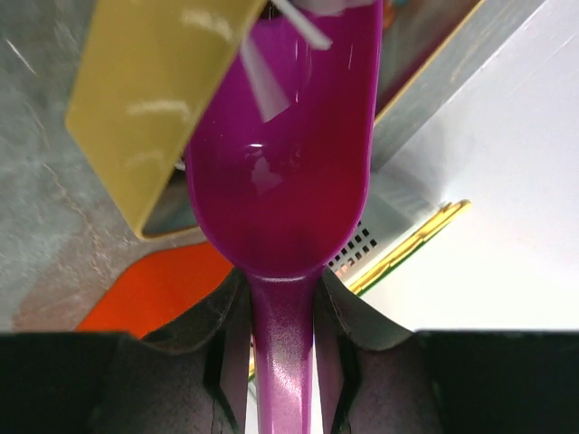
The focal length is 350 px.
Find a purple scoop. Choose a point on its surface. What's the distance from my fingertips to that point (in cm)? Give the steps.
Where the fingertips would meet: pixel (283, 267), depth: about 14.9 cm
Purple scoop: pixel (278, 185), depth: about 12.3 cm
Forward = object depth - fingertip depth = 12.3 - 14.9 = -2.6 cm
Right of the fingertips: about -0.1 cm
Down from the fingertips: about -3.2 cm
Straight-line distance = sqrt(forward^2 + right^2 + down^2) = sqrt((-2.6)^2 + (-0.1)^2 + (-3.2)^2) = 4.1 cm
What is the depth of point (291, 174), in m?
0.123
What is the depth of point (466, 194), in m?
0.518
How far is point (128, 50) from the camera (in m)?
0.094
